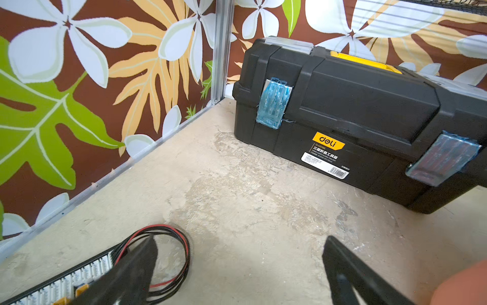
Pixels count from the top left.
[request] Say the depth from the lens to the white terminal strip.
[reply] roughly 151 mm
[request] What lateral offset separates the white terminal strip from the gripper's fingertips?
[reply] left by 161 mm
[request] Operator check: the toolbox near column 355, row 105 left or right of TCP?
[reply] right
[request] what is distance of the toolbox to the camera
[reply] roughly 256 mm
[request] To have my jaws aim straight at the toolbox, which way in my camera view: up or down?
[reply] up
